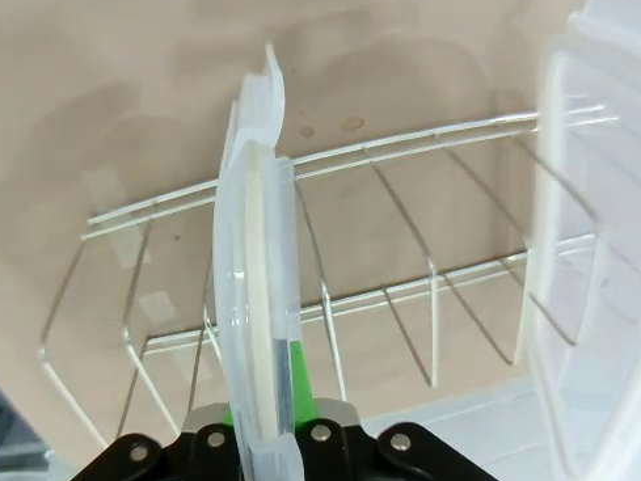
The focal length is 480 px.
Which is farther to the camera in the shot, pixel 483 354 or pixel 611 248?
pixel 483 354

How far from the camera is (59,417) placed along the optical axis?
30.7 cm

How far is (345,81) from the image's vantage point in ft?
0.729

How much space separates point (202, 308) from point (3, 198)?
0.135m

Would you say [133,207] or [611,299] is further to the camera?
[611,299]

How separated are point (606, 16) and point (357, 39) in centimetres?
11.5

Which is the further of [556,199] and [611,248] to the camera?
[611,248]

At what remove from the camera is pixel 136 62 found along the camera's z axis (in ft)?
0.674

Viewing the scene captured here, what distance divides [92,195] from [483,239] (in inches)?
8.72

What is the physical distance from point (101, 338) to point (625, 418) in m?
0.286

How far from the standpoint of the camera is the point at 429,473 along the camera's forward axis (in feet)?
0.297

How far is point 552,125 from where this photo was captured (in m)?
0.239

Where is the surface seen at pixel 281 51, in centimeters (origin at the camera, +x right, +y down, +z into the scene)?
(-1.8, -8.9, 21.2)

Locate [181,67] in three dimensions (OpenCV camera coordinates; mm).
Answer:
(-65, -83, 210)

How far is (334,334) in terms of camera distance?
0.950 ft

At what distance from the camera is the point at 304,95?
22.3 centimetres

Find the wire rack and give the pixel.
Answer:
(404,296)

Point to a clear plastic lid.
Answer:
(257, 279)

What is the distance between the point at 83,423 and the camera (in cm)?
31.1
